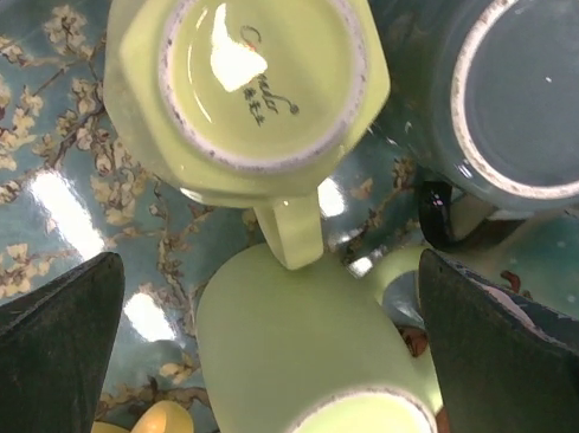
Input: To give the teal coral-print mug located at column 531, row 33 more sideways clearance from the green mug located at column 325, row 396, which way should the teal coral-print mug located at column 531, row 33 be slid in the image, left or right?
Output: right
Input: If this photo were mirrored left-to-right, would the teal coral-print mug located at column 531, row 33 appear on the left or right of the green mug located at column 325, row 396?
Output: left
